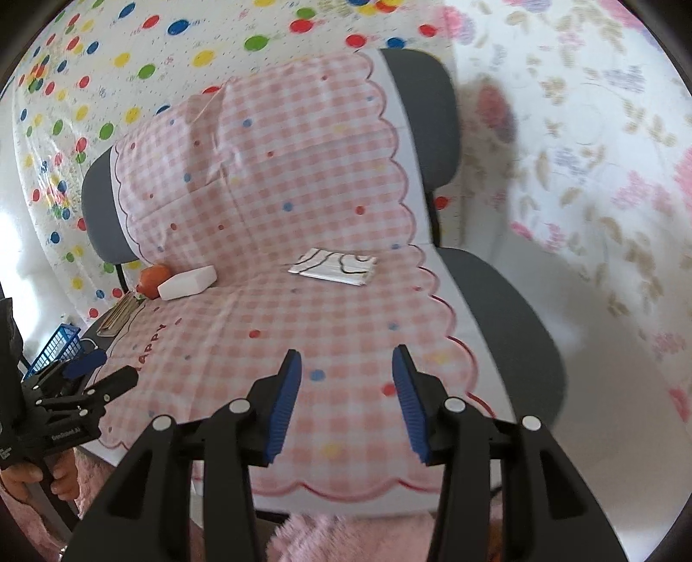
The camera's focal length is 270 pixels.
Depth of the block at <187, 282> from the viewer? The block at <187, 282> has a depth from the camera of 15.9 inches.
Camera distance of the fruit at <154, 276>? The depth of the fruit at <154, 276> is 17.3 inches.
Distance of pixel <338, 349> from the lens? Pixel <338, 349> sits 10.9 inches from the camera.
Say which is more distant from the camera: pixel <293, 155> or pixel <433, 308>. In this photo, of pixel <293, 155> and pixel <433, 308>, the more distant one is pixel <293, 155>.
